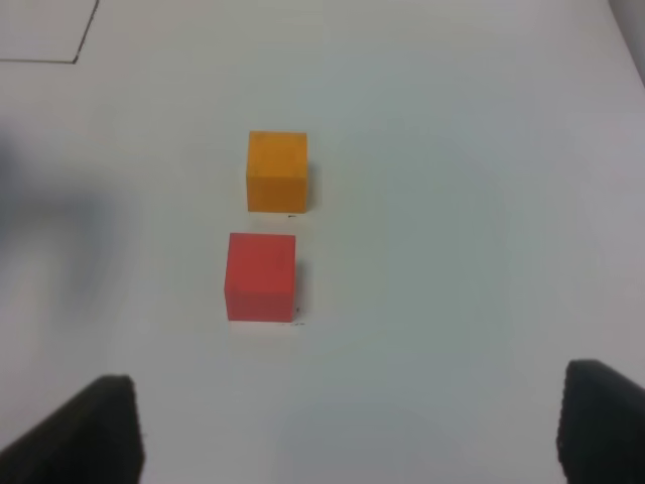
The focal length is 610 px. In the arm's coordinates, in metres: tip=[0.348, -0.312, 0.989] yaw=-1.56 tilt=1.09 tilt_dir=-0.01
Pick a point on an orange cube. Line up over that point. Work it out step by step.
Orange cube: at (277, 171)
Where the gripper would land: below the image
Error right in the image ≈ -0.016 m
Error up in the image ≈ 0.247 m
Image right, in the arm's axes = (cos(yaw), sin(yaw)) = (cos(-1.56), sin(-1.56)) = (0.011, -1.000)
Image up, in the arm's axes = (-sin(yaw), cos(yaw)) = (1.000, 0.011)
Move = error right × image right + error up × image up = -0.016 × (0.011, -1.000) + 0.247 × (1.000, 0.011) = (0.247, 0.019) m
Goal = tip + move = (0.348, -0.312) + (0.247, 0.019) = (0.595, -0.293) m
Distance to move = √(0.247² + 0.019²) = 0.248 m
Lined up already (within 0.02 m)? 0.248 ≥ 0.02, so no
